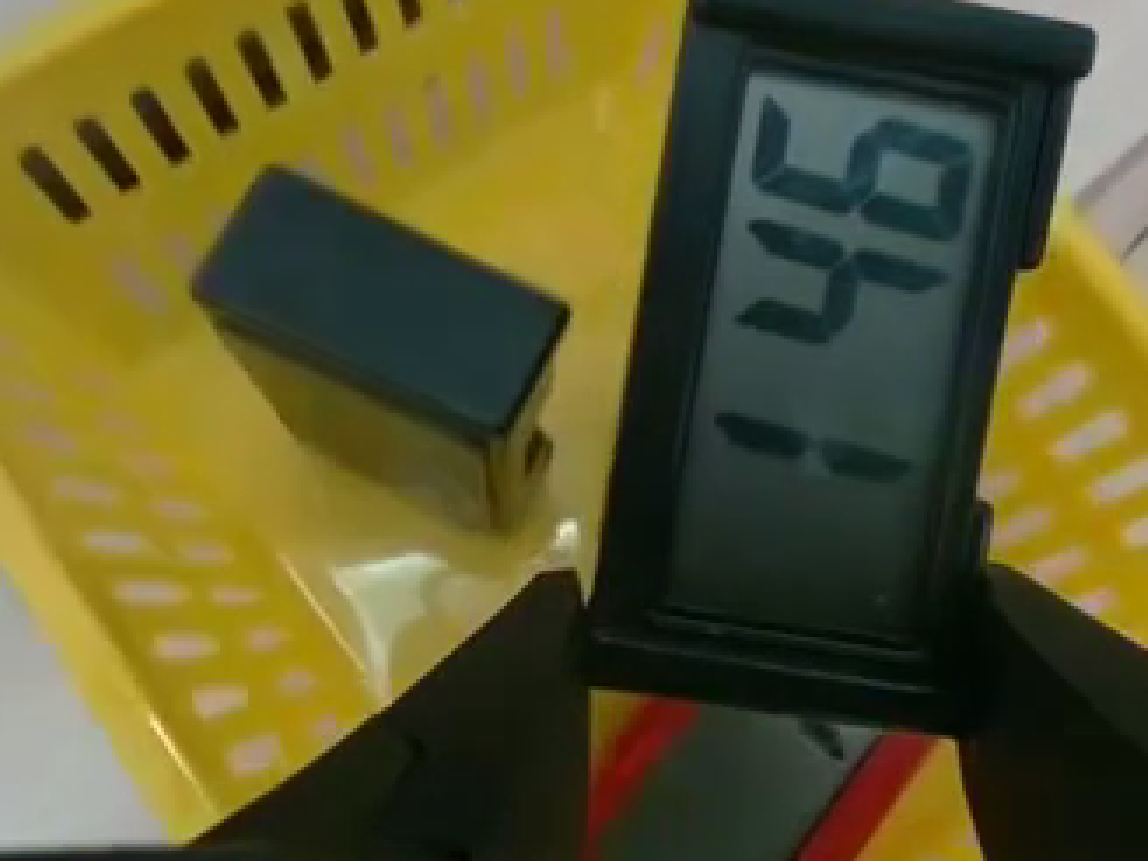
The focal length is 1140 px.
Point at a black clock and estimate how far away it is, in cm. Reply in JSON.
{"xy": [845, 341], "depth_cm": 9.5}
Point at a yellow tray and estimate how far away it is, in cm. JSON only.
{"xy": [12, 239], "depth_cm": 13.3}
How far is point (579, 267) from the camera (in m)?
0.180
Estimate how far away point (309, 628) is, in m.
0.155
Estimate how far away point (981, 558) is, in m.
0.101
